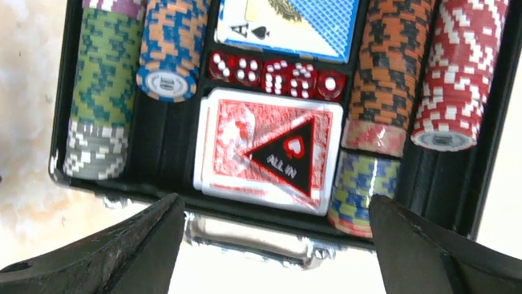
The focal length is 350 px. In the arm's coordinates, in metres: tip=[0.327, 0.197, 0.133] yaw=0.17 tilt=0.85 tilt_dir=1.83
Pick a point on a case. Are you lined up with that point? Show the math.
Case: at (444, 177)
Spot straight below the gripper: (294, 180)
Error right in the picture ≈ 0.106 m
Error up in the picture ≈ 0.000 m
Picture right, in the arm's axes = (cos(yaw), sin(yaw)) = (cos(0.17), sin(0.17)) = (0.986, 0.169)
Picture up, in the arm's axes = (-sin(yaw), cos(yaw)) = (-0.169, 0.986)
Move = error right × picture right + error up × picture up = 0.106 × (0.986, 0.169) + 0.000 × (-0.169, 0.986) = (0.105, 0.018) m
New position = tip + move = (0.327, 0.197) + (0.105, 0.018) = (0.432, 0.215) m
Length of the move = √(0.105² + 0.018²) = 0.107 m
Lined up (within 0.02 m)? 0.107 ≥ 0.02, so no
